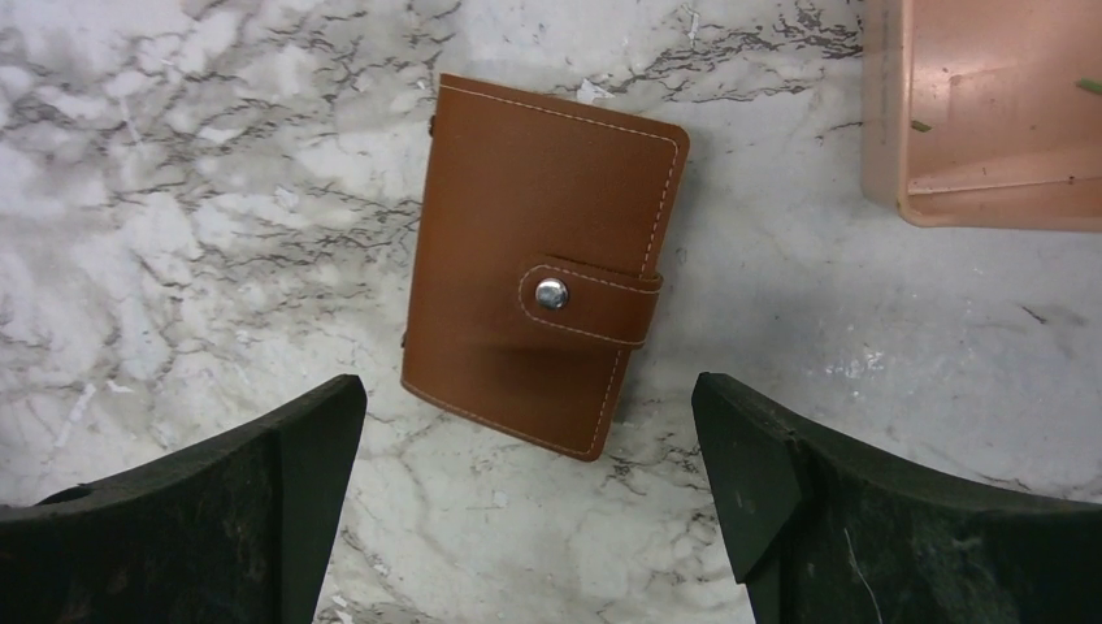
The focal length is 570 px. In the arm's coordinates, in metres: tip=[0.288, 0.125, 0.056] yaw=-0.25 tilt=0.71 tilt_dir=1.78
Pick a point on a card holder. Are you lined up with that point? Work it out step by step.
Card holder: pixel (552, 178)
Going straight down, the gripper lands at: (559, 358)
Gap right in the picture ≈ -0.002 m
Gap up in the picture ≈ 0.052 m
Picture right, in the arm's axes = (cos(yaw), sin(yaw)) = (cos(-0.25), sin(-0.25)) = (0.969, -0.247)
Picture up, in the arm's axes = (-sin(yaw), cos(yaw)) = (0.247, 0.969)
Move = gap right × picture right + gap up × picture up = -0.002 × (0.969, -0.247) + 0.052 × (0.247, 0.969) = (0.011, 0.051) m
Target = tip + move = (0.288, 0.125) + (0.011, 0.051) = (0.299, 0.176) m
Distance to move = √(0.011² + 0.051²) = 0.052 m
Lined up (within 0.02 m)? 0.052 ≥ 0.02, so no
